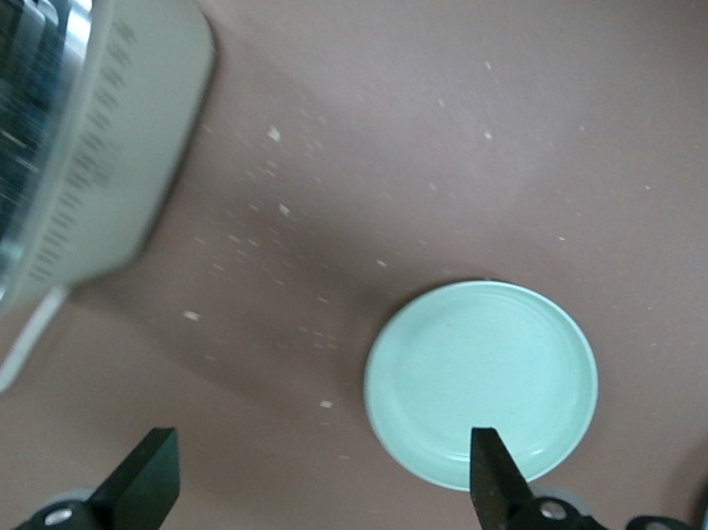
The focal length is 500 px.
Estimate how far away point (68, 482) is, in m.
0.510
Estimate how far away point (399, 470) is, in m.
0.479
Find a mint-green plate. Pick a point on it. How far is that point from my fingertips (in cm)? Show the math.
Where the fingertips would meet: at (325, 437), depth ~ 16.4 cm
Mint-green plate: at (478, 353), depth ~ 44.6 cm
Ahead = object depth - fingertip depth = 44.6 - 16.4 = 28.2 cm
Right of the fingertips ~ 12.0 cm
Down from the fingertips ~ 3.0 cm
Distance = sqrt(ahead**2 + right**2 + down**2) = sqrt(28.2**2 + 12.0**2 + 3.0**2) = 30.8 cm
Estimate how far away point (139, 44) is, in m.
0.294
